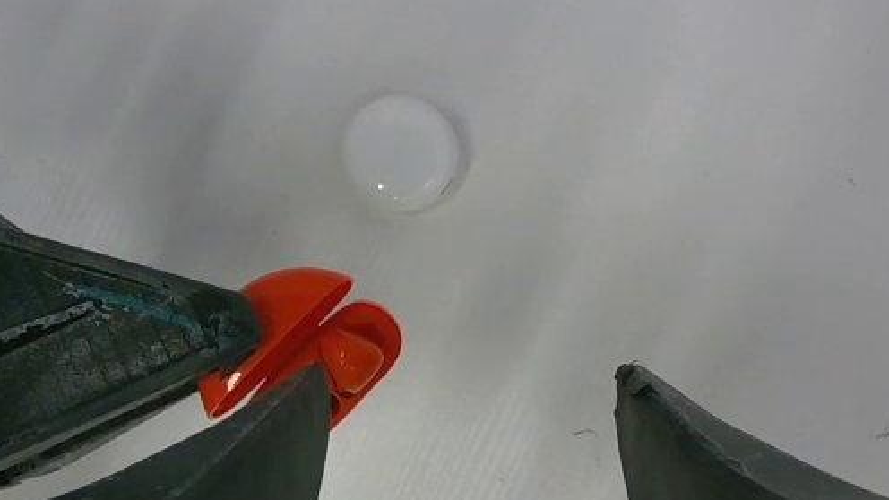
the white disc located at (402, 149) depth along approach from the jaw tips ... 15.0 cm.
